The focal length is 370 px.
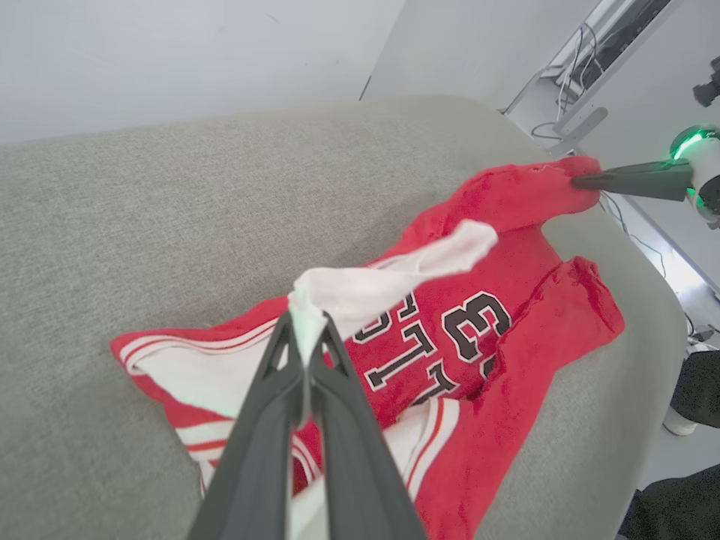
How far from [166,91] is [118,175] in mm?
171

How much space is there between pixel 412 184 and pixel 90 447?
36.6cm

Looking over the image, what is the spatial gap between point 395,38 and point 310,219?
1.271 feet

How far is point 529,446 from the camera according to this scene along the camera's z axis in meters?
0.292

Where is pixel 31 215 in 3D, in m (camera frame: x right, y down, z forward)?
(-0.236, -0.039, 0.231)

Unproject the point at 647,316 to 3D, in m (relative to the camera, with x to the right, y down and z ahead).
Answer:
(0.337, 0.054, 0.467)

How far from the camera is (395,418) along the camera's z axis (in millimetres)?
252

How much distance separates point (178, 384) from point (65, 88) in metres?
0.338

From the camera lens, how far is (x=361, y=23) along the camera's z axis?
482 millimetres

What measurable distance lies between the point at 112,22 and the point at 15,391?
0.329m

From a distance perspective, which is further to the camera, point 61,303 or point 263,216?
point 263,216

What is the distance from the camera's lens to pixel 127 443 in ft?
0.591

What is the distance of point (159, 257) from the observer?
9.76 inches

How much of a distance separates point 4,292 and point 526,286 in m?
0.421

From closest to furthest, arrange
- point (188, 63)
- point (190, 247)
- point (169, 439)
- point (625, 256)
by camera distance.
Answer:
1. point (169, 439)
2. point (190, 247)
3. point (188, 63)
4. point (625, 256)

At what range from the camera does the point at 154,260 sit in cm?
24.5

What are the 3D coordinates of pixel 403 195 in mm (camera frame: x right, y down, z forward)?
(46, -80, 398)

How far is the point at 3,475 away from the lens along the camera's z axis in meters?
0.151

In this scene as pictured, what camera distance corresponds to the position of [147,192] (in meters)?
0.279

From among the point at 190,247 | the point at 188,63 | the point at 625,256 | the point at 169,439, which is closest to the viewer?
the point at 169,439

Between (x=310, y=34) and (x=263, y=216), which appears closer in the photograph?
(x=263, y=216)

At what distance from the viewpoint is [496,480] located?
0.257 m
